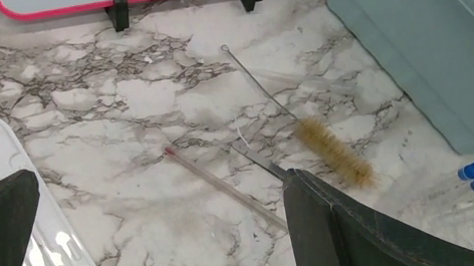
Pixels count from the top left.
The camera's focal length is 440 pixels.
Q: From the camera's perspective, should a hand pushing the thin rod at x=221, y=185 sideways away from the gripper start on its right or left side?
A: left
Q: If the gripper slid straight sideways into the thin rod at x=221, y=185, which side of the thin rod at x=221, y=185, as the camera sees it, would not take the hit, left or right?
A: right
